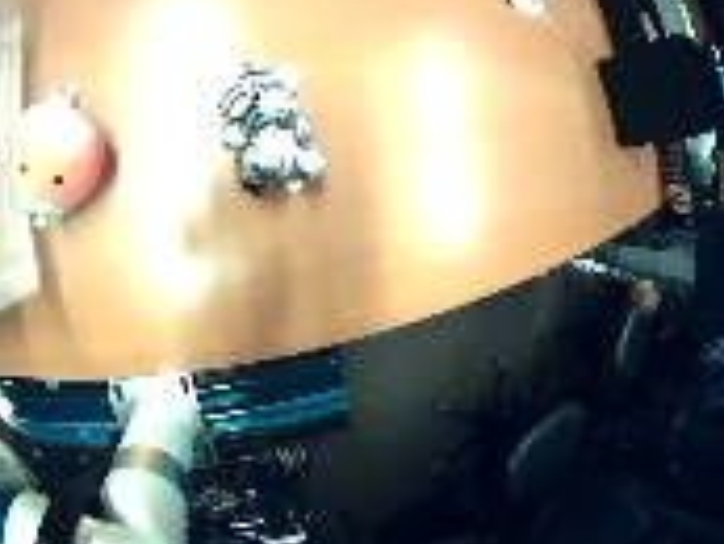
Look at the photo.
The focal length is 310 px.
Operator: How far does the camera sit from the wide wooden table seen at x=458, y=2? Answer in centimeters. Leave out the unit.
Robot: 44.8
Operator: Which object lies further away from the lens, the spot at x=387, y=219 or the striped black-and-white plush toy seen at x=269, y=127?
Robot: spot at x=387, y=219
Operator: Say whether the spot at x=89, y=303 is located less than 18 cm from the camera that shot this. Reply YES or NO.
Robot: NO
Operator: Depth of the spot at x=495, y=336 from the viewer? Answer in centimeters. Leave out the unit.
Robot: 167.3
